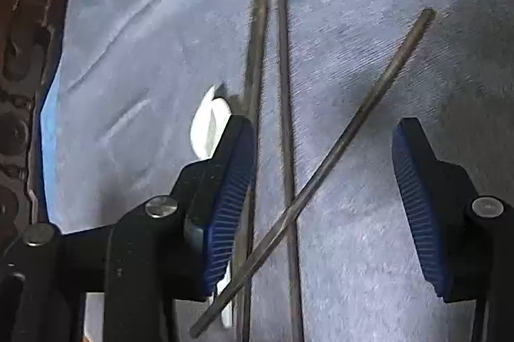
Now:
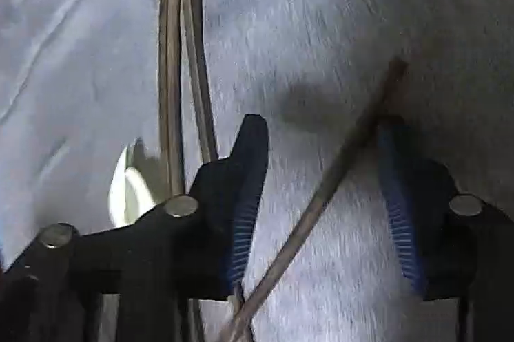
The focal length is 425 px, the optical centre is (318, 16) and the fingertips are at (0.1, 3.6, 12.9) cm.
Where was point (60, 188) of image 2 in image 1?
[130, 138]
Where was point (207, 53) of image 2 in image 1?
[290, 15]
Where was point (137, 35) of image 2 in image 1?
[229, 6]
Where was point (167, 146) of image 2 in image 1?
[251, 83]
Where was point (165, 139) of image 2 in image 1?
[249, 78]
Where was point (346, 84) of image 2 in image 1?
[391, 32]
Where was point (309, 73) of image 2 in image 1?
[366, 28]
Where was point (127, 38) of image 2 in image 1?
[219, 10]
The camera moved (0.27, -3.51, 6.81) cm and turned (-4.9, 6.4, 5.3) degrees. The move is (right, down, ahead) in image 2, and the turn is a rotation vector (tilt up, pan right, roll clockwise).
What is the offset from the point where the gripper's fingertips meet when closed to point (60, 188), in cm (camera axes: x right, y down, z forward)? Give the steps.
Match in image 1: (130, 138)
Lens distortion: too large to triangulate
Depth ~ 24.9 cm
Right of the camera ~ -18.9 cm
Down from the camera ~ 12.6 cm
Offset = (right, down, depth) - fingertips = (-18.9, 12.6, 24.9) - (0.1, 3.6, 12.9) = (-19.0, 9.0, 12.0) cm
If I closed now, would that point be between the fingertips? no
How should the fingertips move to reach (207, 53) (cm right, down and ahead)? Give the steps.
Match in image 1: (290, 15)
Lens distortion: small
Without the rotation = (290, 15) rotated by (4.9, -6.4, -5.3) degrees = (240, -17)
Parallax in y = -17 - 53 = -70 px
Pixels from centre = -17 - 16 = -33 px
Depth = (focal length * move down - pixels from centre * move ahead) / parallax = (425 * (-3.51) - (-33) * 6.81) / (-70) = (-1491.75 - (-224.73)) / (-70) = -1267.02 / (-70) = 18.1 cm
Right of the camera = (x - centre x) * depth / focal length = (207 - 318) * 18.1 / 425 = -4.7 cm
Down from the camera = (y - centre y) * depth / focal length = (53 - 16) * 18.1 / 425 = 1.6 cm
Offset = (right, down, depth) - fingertips = (-4.7, 1.6, 18.1) - (0.1, 3.6, 12.9) = (-4.8, -2.0, 5.2) cm
If I closed now, would that point be between the fingertips? no
